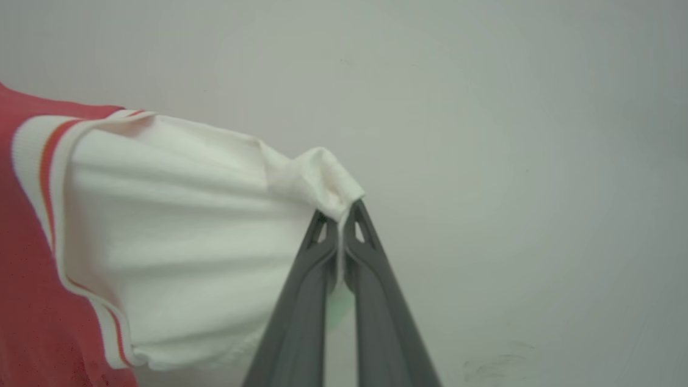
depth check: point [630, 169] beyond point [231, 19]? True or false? True
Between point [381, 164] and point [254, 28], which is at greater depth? Point [381, 164]
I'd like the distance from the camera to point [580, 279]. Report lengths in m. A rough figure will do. Around 0.39 meters
